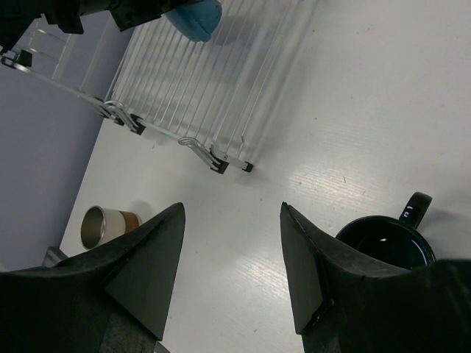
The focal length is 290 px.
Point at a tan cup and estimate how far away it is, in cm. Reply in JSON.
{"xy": [104, 224], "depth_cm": 48.8}
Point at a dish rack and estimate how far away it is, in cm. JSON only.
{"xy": [200, 92], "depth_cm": 54.7}
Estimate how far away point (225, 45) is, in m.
0.536
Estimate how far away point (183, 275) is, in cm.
47.8
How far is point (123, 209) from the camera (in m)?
0.600
